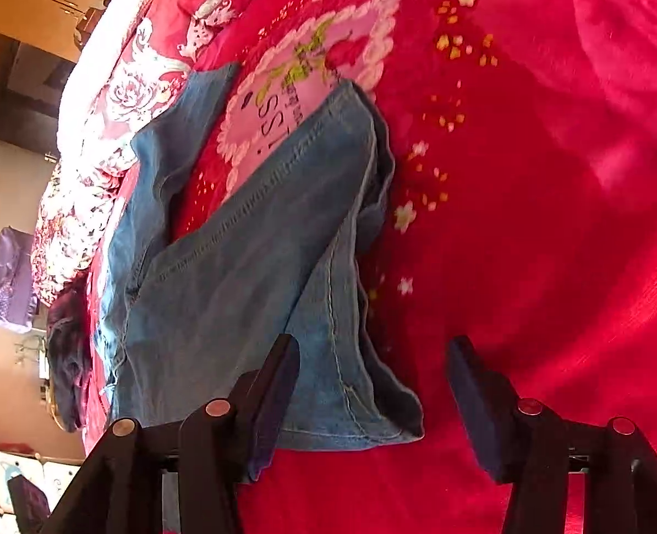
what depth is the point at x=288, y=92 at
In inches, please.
9.6 inches.
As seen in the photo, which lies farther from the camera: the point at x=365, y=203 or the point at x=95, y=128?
The point at x=95, y=128.
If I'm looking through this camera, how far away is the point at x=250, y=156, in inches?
10.2 inches.
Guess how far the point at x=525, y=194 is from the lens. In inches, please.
4.3 inches.
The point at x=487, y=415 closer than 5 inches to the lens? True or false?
True.
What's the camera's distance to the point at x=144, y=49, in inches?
16.8 inches.
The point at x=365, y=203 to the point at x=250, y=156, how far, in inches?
5.7 inches.
